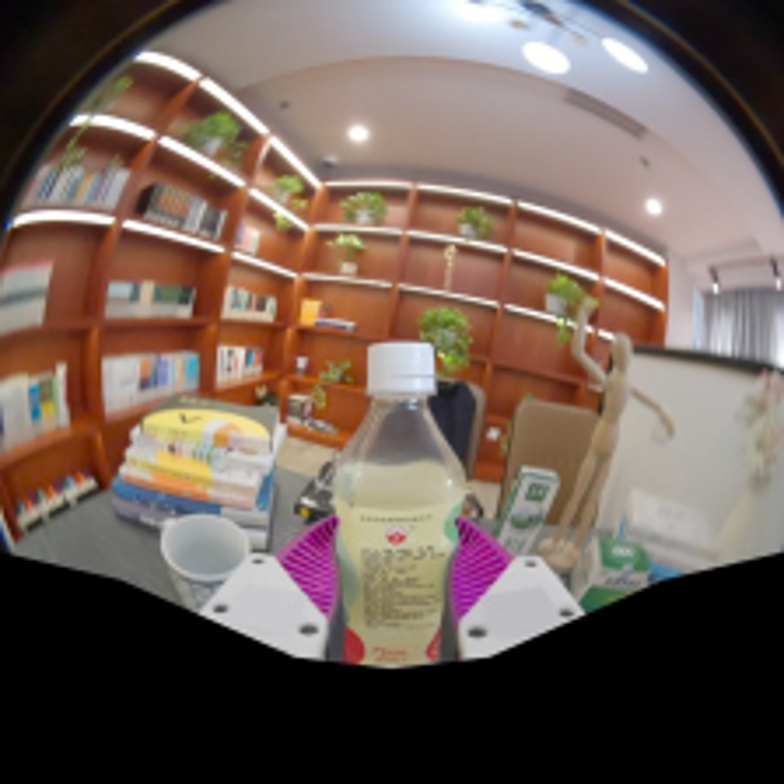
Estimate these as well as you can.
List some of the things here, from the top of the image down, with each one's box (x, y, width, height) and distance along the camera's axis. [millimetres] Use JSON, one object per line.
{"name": "wooden bookshelf", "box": [0, 63, 668, 473], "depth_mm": 2333}
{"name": "green potted plant", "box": [270, 175, 34, 28], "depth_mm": 1764}
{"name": "green potted plant", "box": [340, 192, 48, 32], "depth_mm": 2080}
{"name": "green potted plant", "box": [458, 206, 36, 32], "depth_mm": 1960}
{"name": "green potted plant", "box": [326, 234, 38, 42], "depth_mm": 2180}
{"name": "green potted plant", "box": [546, 273, 42, 73], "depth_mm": 1891}
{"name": "wooden mannequin figure", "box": [539, 298, 137, 276], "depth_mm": 333}
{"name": "green potted plant", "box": [420, 308, 52, 70], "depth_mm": 2053}
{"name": "green potted plant", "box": [312, 360, 42, 50], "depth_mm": 2470}
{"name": "book", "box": [140, 396, 140, 56], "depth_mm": 361}
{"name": "brown chair", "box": [497, 399, 101, 126], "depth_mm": 934}
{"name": "green and white box", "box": [494, 466, 66, 90], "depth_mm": 341}
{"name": "book", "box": [112, 472, 164, 56], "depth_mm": 282}
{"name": "white cup", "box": [161, 514, 87, 98], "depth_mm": 203}
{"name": "green and white box", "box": [570, 536, 81, 76], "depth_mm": 232}

